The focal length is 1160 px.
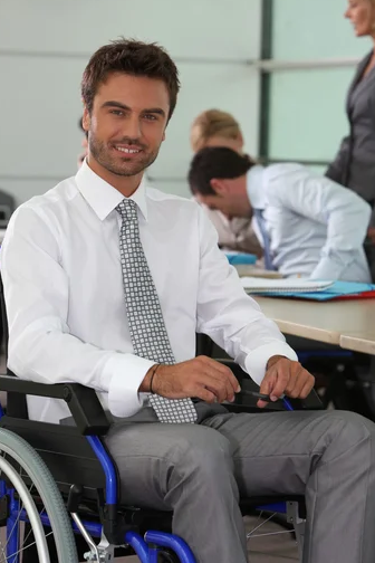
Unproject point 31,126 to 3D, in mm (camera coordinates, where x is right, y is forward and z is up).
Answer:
(-965, 7160, 958)

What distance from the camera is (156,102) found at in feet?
6.86

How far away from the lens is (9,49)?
7.06 metres

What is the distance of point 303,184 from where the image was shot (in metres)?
3.83

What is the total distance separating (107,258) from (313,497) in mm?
547

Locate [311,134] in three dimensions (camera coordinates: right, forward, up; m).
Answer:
(0.74, 6.83, 0.87)

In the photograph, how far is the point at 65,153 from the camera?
23.7ft

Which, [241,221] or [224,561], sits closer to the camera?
[224,561]

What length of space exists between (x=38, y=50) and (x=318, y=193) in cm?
377

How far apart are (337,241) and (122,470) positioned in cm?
195

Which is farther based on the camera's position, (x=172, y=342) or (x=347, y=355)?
(x=347, y=355)

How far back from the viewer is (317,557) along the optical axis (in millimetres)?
1791

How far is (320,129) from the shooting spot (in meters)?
6.70

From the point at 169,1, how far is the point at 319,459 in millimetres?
5799

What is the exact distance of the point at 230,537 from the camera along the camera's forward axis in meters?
1.70

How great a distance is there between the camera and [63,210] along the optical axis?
2034 millimetres

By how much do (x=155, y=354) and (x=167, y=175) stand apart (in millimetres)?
5458

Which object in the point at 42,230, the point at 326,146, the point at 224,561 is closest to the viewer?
the point at 224,561

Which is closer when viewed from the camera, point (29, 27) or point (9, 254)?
point (9, 254)

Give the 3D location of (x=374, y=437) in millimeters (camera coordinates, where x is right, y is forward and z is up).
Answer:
(299, 1848, -249)

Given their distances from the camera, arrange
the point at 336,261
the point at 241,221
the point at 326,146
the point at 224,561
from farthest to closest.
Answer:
the point at 326,146, the point at 241,221, the point at 336,261, the point at 224,561

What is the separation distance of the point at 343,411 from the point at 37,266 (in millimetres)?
567

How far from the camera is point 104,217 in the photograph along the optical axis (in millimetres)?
2055
